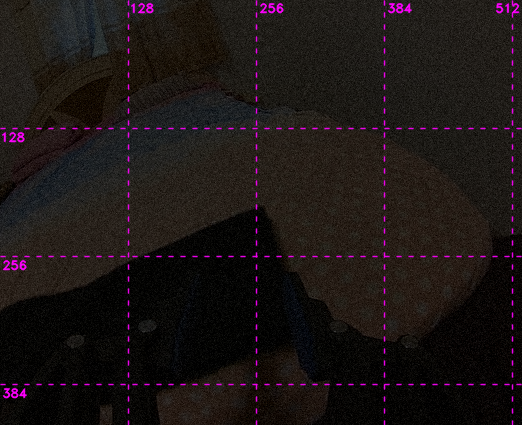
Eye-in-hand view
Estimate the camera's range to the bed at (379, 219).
202 mm
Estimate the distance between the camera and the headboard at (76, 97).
1346 mm
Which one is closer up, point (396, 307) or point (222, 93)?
point (396, 307)
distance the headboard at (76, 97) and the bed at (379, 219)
2075 mm
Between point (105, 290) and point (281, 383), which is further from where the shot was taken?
point (105, 290)
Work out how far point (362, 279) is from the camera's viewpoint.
165 mm
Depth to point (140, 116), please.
1186 mm
